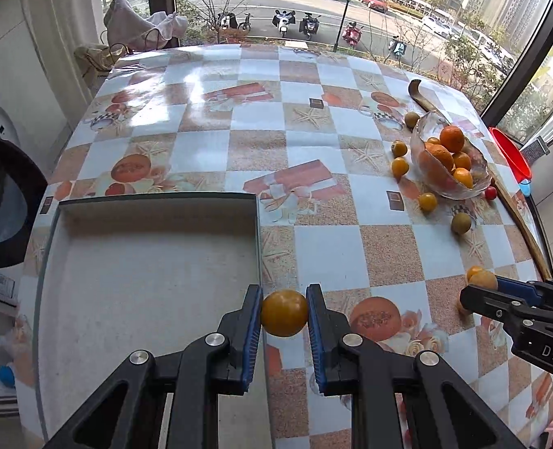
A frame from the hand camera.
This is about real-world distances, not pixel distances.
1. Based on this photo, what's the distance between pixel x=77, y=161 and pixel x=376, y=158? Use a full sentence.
In the real scene, pixel x=77, y=161 and pixel x=376, y=158 are separated by 0.393 m, point to point.
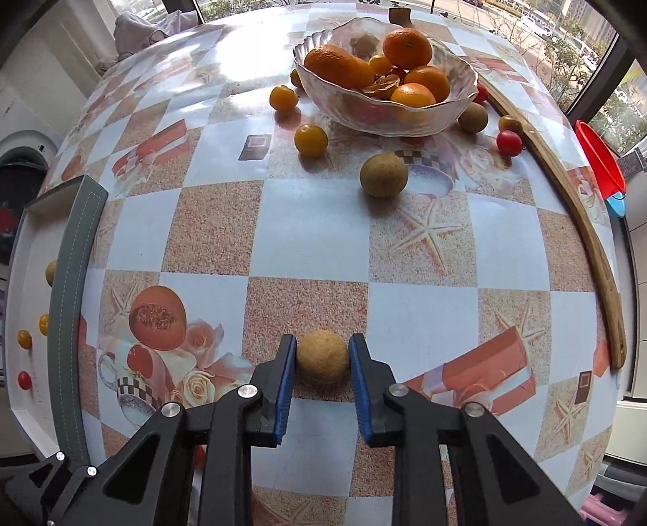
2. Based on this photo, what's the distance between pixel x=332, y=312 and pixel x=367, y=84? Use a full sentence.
In the real scene, pixel x=332, y=312 and pixel x=367, y=84 are separated by 0.159 m, point to point.
